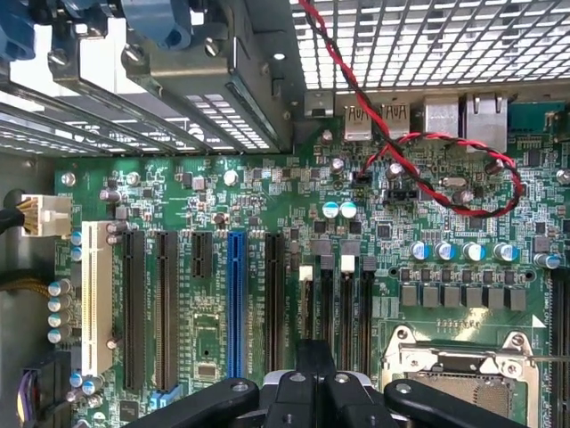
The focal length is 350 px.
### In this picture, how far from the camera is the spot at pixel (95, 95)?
104 millimetres.

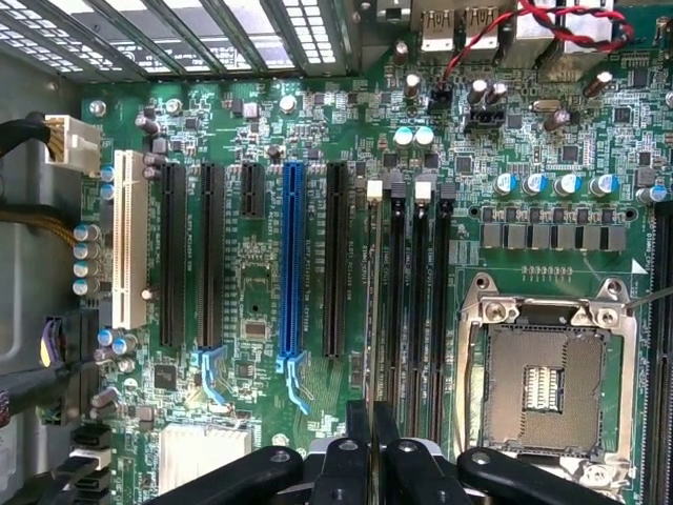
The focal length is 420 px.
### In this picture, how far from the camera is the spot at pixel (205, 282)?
198 millimetres.

